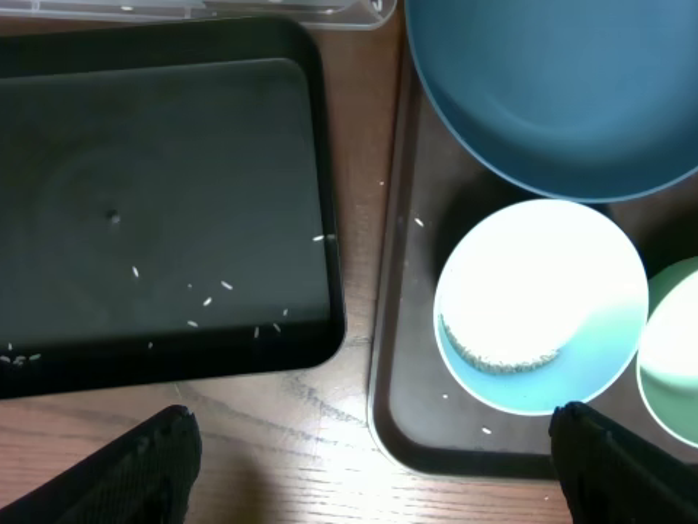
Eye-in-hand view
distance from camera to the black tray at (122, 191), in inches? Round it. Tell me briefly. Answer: 11 inches.
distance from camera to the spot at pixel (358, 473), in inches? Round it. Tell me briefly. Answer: 12 inches.
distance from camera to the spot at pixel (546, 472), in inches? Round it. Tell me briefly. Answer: 12 inches.
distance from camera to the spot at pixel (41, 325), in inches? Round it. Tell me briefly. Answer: 12 inches.
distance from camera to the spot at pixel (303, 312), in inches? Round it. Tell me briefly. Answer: 12 inches.
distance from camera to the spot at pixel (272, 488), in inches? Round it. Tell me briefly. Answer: 13 inches.
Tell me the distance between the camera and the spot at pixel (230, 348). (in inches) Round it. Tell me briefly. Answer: Somewhere near 12 inches.
